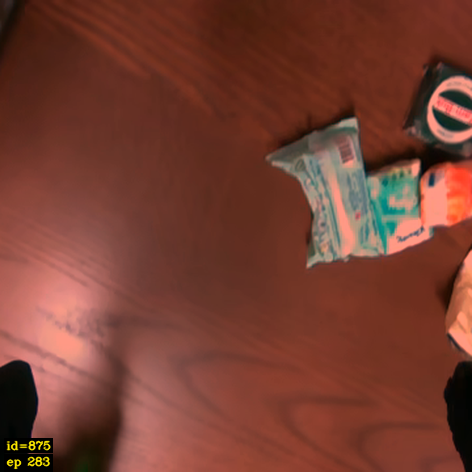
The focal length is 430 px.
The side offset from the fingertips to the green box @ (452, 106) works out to 187 millimetres right.
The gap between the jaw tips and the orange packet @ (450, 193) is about 322 millimetres.
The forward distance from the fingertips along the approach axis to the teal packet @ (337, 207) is 263 millimetres.
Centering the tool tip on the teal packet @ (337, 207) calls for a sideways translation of 84 millimetres right.
